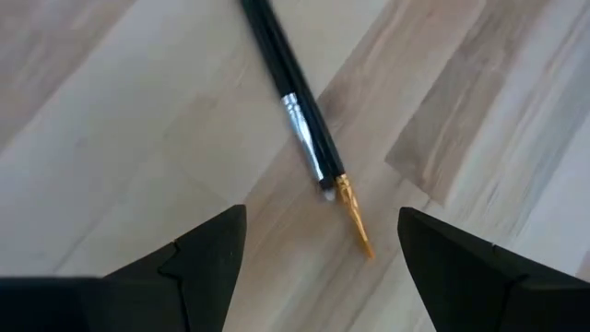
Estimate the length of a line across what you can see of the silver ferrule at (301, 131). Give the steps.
Real span ≈ 4.1 cm
Edge pixels: (287, 95), (321, 179)
Span in the image = √((321 − 287)² + (179 − 95)²) = 91 px
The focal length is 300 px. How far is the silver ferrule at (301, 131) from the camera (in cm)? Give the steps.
Distance from the camera = focal length × real span / span in the image = 300 × 4.1 / 91 = 13.5 cm
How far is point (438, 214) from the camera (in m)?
0.152
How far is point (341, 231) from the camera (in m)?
0.142
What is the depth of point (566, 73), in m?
0.171
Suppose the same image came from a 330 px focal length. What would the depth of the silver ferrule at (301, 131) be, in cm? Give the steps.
Distance from the camera = focal length × real span / span in the image = 330 × 4.1 / 91 = 14.9 cm
